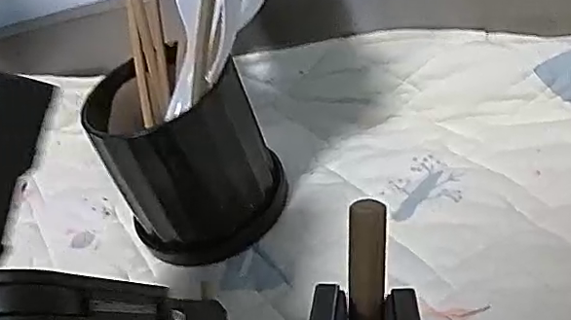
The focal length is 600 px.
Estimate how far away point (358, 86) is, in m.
0.457
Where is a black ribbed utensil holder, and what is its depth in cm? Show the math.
Pixel: (202, 180)
Edges: (120, 188), (257, 120)
Size in pixels = √((257 − 120)² + (188 − 120)²) = 153 px
True size ≈ 9.5 cm
Depth = focal length × true size / size in pixels = 600 × 9.5 / 153 = 37.3 cm
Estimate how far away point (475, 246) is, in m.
0.340
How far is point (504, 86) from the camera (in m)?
0.419
